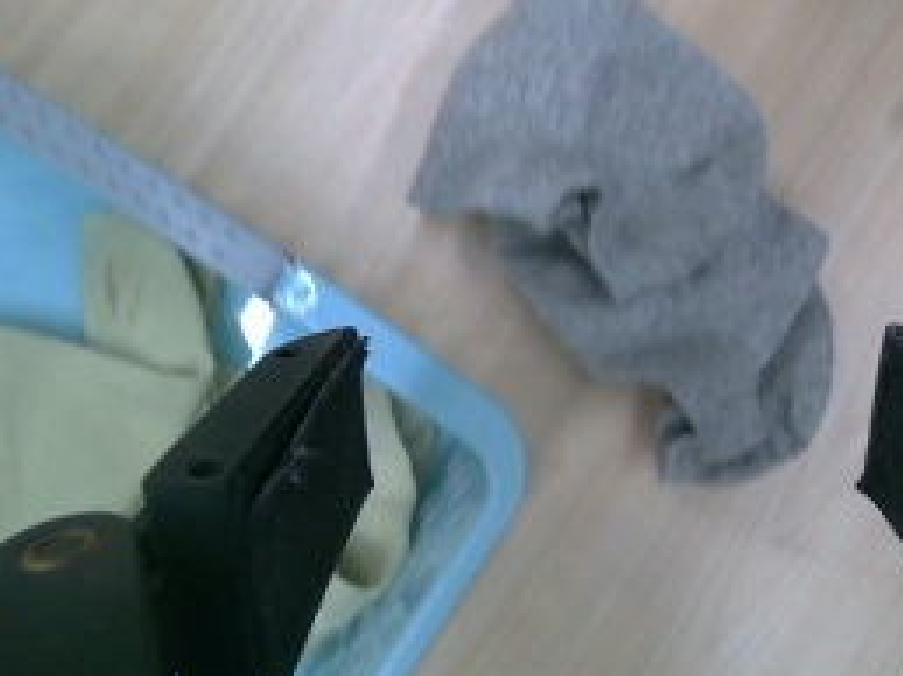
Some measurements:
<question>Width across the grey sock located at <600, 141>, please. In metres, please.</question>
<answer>Just about 0.093 m.</answer>
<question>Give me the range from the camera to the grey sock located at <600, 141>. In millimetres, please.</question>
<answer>It's 236 mm away.</answer>
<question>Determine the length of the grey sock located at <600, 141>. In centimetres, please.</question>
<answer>around 15.4 cm</answer>
